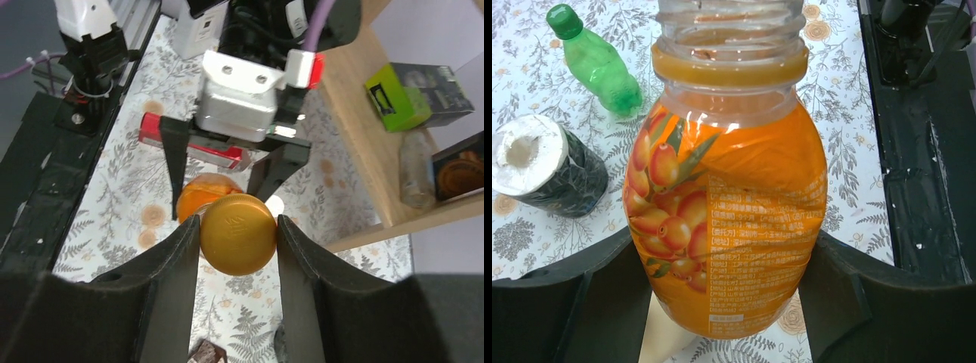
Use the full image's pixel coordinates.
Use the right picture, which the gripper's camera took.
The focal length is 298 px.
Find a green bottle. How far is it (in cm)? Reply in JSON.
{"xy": [597, 63], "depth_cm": 35.0}
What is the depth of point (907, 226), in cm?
34.6
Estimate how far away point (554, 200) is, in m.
0.339
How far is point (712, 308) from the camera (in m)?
0.101
